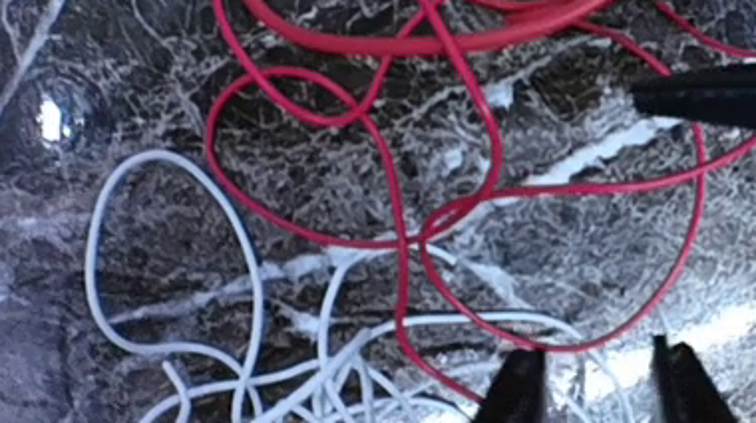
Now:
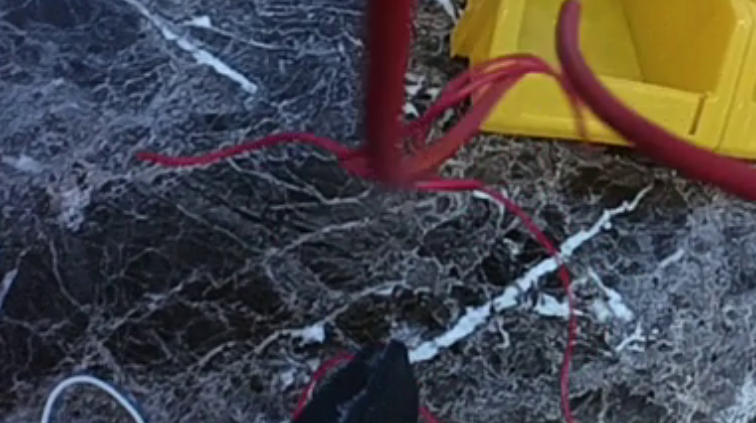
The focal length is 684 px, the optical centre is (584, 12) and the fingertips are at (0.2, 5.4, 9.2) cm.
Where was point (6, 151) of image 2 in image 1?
out of view
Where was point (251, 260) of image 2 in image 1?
out of view
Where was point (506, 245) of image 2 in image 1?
out of view
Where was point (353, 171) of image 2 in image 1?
out of view
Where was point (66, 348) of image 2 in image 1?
[136, 103]
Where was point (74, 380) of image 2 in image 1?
[144, 156]
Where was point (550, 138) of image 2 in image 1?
out of view
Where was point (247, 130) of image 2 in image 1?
out of view
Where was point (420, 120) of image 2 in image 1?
out of view
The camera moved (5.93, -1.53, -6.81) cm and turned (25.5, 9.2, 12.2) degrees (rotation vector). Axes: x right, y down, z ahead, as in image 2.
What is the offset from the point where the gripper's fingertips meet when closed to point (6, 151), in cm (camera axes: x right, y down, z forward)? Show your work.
In image 1: out of view, so can't triangulate
Depth ≈ 18.0 cm
Right of the camera ≈ -20.7 cm
Down from the camera ≈ 5.0 cm
From the fingertips = (right, down, depth) - fingertips = (-20.7, 5.0, 18.0) - (0.2, 5.4, 9.2) = (-20.9, -0.4, 8.8) cm
Between the fingers? no
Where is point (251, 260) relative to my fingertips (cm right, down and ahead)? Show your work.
In image 1: out of view, so can't triangulate
Depth ≈ 20.9 cm
Right of the camera ≈ -11.6 cm
Down from the camera ≈ 8.7 cm
From the fingertips = (right, down, depth) - fingertips = (-11.6, 8.7, 20.9) - (0.2, 5.4, 9.2) = (-11.8, 3.3, 11.7) cm
Between the fingers? no
